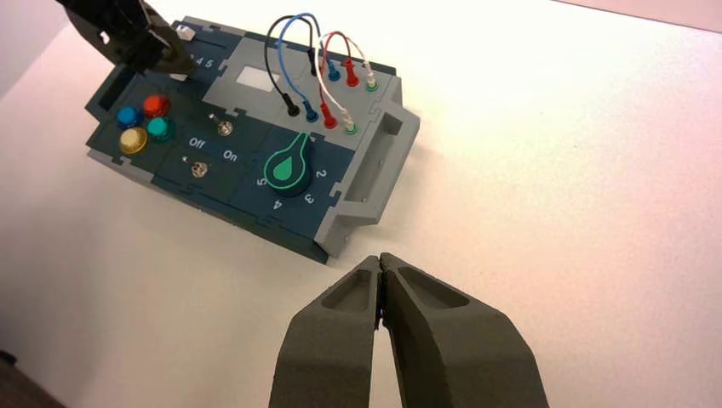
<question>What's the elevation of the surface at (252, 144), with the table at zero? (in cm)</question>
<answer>~9.0 centimetres</answer>
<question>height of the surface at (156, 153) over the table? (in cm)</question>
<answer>~9.0 centimetres</answer>
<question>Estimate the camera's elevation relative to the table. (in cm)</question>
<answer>~41.2 centimetres</answer>
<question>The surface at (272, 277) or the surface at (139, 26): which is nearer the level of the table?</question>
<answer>The surface at (272, 277)</answer>
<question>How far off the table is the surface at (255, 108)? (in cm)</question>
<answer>~9.0 centimetres</answer>
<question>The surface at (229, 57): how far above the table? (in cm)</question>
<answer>~9.0 centimetres</answer>
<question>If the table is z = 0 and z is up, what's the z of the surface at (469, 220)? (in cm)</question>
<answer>~0.0 centimetres</answer>
